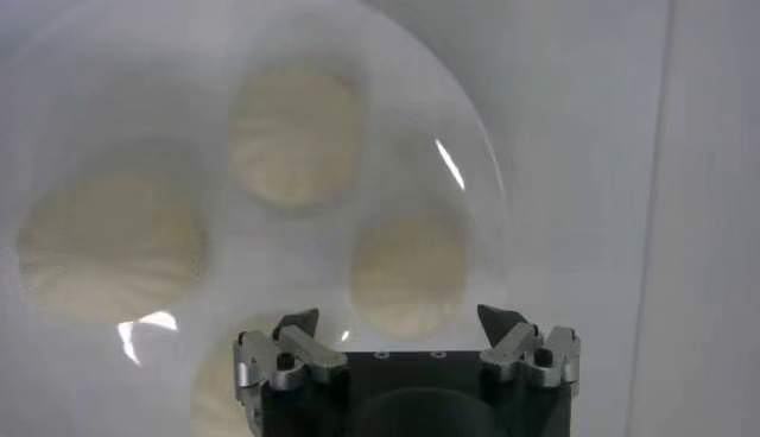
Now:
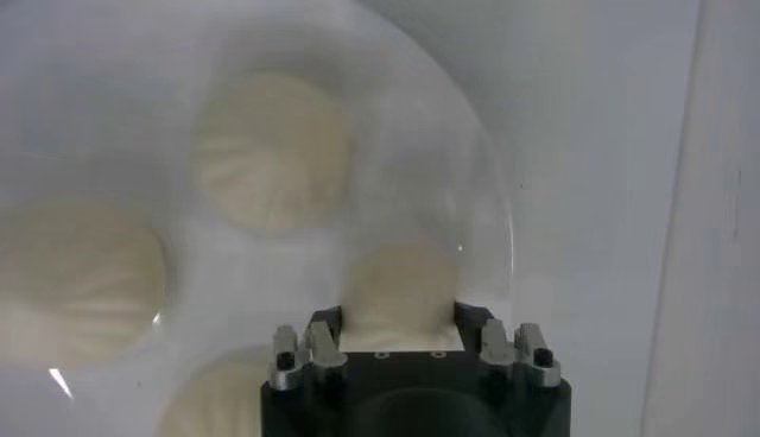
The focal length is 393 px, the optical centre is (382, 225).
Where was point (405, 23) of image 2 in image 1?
[408, 26]
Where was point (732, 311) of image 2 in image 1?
[709, 289]
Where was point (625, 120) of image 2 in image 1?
[606, 114]
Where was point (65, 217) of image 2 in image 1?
[112, 195]
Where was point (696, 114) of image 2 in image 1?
[670, 109]
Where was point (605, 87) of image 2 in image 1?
[587, 84]
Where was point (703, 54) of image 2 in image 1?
[674, 55]
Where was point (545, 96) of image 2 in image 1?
[534, 92]
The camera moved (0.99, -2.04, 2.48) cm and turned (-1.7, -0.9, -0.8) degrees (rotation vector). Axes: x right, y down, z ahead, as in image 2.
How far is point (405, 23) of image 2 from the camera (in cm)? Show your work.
In image 1: (408, 26)
Lens distortion: small
Without the rotation = (408, 26) rotated by (1.7, 0.9, 0.8) degrees = (418, 11)
Shift in x = 418 − 405 = 13 px
Pixels from centre = 418 − 382 = 36 px
Depth = (focal length × move right − pixels from centre × move ahead) / shift = (393 × 0.99 − 36 × 2.48) / 13 = (389.07 − 89.28) / 13 = 299.79 / 13 = 23.1 cm
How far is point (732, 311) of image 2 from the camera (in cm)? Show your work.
In image 1: (709, 289)
Lens distortion: small
Without the rotation = (709, 289) rotated by (1.7, 0.9, 0.8) degrees = (717, 282)
Shift in y = 282 − 311 = -29 px
Pixels from centre = 282 − 225 = 57 px
Depth = (focal length × move down − pixels from centre × move ahead) / shift = (393 × (-2.04) − 57 × 2.48) / (-29) = (-801.72 − 141.36) / (-29) = -943.08 / (-29) = 32.5 cm
